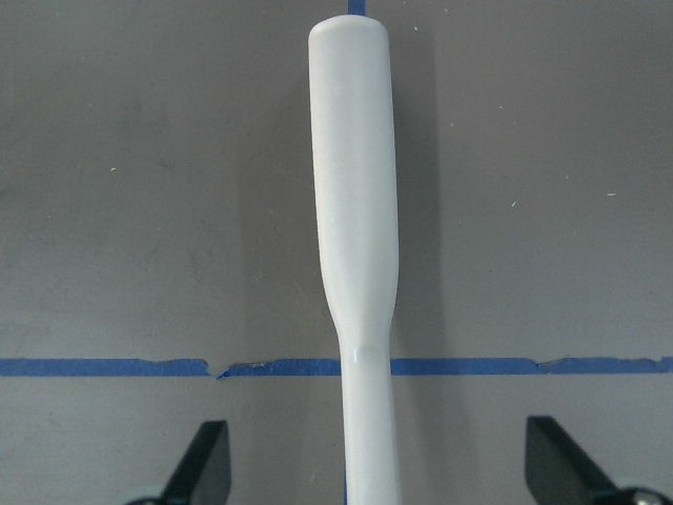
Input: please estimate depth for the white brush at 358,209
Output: 22.8 cm
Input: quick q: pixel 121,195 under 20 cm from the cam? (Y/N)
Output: N
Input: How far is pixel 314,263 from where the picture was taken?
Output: 28.0 cm
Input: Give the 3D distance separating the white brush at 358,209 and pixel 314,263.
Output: 6.2 cm
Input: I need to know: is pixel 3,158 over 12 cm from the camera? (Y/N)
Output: Y
